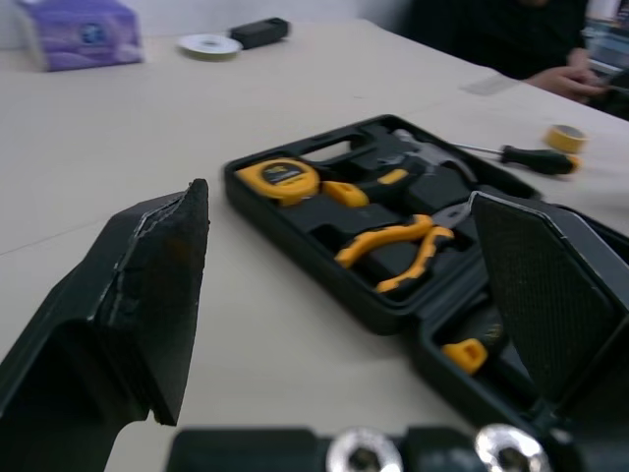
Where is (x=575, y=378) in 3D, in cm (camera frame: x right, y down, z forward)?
(4.3, 2.4, 6.3)

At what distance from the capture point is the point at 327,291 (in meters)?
0.25

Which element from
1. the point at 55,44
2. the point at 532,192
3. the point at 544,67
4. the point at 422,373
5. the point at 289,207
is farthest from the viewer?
the point at 544,67

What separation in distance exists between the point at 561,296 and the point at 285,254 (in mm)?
219

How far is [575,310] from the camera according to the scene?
6.2 centimetres

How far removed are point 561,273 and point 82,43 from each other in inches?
22.28

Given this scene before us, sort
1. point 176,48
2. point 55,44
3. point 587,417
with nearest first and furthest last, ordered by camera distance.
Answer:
point 587,417
point 55,44
point 176,48

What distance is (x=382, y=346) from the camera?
226 millimetres

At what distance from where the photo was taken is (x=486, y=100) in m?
0.61

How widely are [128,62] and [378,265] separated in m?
0.46

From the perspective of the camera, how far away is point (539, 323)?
72mm

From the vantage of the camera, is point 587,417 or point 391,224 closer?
point 587,417

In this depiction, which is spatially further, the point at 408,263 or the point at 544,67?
the point at 544,67

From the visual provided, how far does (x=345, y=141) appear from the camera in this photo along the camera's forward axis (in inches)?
14.91

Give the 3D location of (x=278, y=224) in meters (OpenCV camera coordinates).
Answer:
(-0.025, -0.007, 0.264)

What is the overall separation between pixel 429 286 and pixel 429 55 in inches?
27.02

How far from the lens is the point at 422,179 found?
33.6 centimetres

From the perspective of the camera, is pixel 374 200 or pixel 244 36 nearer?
pixel 374 200

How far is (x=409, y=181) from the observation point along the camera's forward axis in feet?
1.08

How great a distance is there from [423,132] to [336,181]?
15.0cm

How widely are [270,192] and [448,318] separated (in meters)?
0.15

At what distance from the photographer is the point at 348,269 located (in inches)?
9.36

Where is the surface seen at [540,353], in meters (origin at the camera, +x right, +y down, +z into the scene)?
(0.042, 0.022, 0.072)
